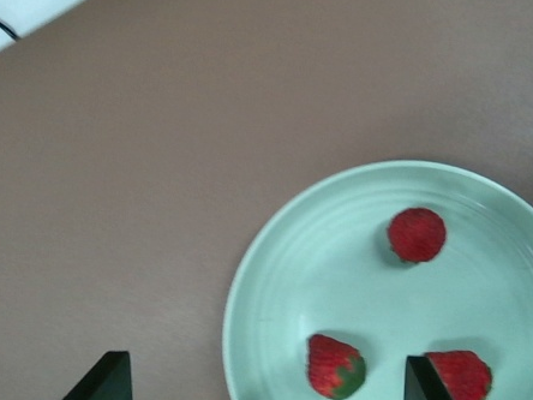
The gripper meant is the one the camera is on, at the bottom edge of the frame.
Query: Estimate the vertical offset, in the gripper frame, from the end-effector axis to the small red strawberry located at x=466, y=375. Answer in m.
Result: 0.033 m down
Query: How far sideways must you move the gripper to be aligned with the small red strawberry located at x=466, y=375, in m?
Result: 0.098 m right
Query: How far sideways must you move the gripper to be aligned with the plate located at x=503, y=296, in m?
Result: 0.127 m right
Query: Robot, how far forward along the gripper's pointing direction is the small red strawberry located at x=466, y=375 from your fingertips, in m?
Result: approx. 0.076 m
